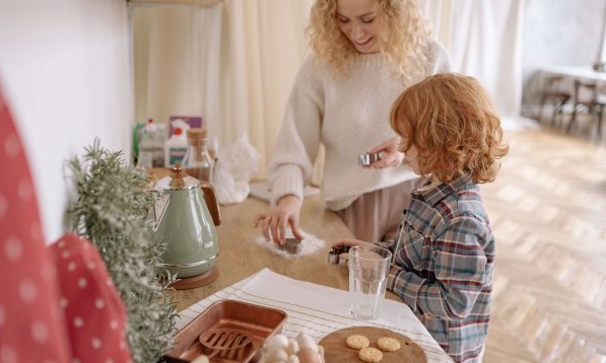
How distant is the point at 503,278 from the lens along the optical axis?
2.92 metres

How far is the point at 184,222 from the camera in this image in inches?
39.9

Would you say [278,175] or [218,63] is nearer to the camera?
[278,175]

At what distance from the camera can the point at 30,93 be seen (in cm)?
55

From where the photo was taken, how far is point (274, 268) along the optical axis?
1208mm

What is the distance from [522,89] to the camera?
8015 millimetres

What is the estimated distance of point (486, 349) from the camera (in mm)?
2266

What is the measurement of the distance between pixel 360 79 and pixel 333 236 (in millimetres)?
433

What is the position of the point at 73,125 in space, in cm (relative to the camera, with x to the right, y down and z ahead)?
(-30, -7, 74)

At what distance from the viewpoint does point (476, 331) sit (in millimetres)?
1097

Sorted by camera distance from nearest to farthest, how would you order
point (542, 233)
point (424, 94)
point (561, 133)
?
point (424, 94)
point (542, 233)
point (561, 133)

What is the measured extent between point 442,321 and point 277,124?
1186mm

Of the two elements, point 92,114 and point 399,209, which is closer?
point 92,114

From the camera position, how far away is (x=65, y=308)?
1.66 feet

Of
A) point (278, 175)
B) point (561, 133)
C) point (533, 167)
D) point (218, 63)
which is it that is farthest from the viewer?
point (561, 133)

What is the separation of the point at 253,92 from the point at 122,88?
2.10ft

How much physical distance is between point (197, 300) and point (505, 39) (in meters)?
7.21

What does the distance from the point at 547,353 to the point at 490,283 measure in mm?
1394

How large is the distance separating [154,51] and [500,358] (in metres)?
1.73

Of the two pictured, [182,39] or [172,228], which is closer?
[172,228]

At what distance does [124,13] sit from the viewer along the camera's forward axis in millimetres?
1634

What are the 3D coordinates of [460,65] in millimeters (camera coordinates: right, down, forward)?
(1816, -1342, 6606)

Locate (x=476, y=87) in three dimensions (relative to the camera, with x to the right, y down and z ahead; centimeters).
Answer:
(34, -18, 112)
